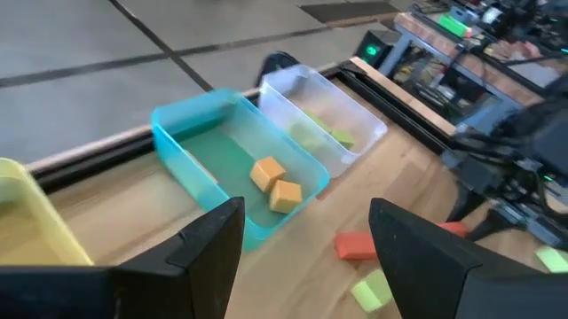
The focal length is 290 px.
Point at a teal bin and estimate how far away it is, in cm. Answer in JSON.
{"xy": [211, 125], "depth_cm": 40.9}
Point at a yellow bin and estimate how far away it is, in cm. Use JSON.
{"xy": [38, 242], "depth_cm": 24.9}
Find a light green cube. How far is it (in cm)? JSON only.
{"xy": [371, 292], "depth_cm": 30.1}
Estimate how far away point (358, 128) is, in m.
0.503
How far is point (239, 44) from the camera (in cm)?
254.1
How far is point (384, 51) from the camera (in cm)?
233.2
